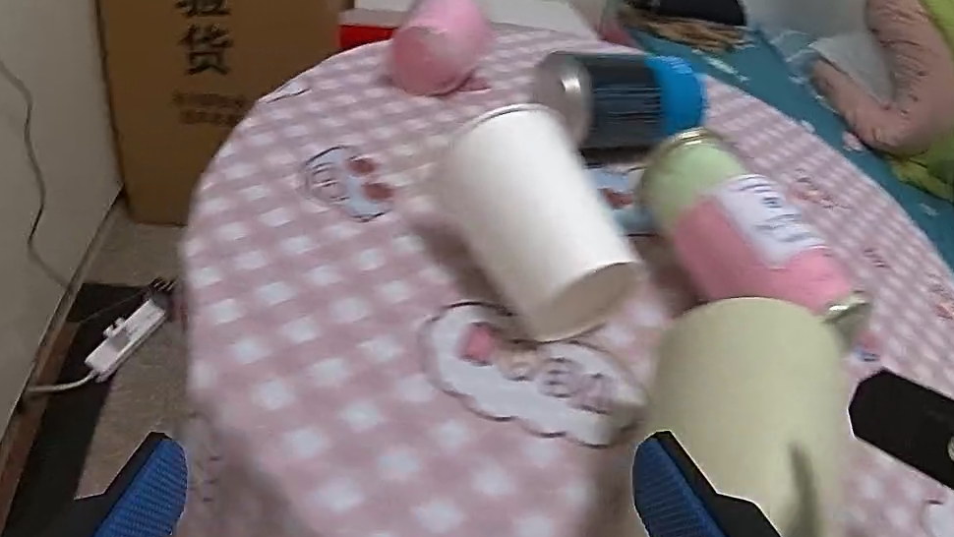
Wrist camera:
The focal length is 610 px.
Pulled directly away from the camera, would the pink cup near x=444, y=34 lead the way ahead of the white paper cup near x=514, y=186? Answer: Yes
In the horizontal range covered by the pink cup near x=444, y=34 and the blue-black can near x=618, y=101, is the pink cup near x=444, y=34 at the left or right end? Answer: Left
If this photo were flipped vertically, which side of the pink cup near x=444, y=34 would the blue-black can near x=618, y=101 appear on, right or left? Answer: Right
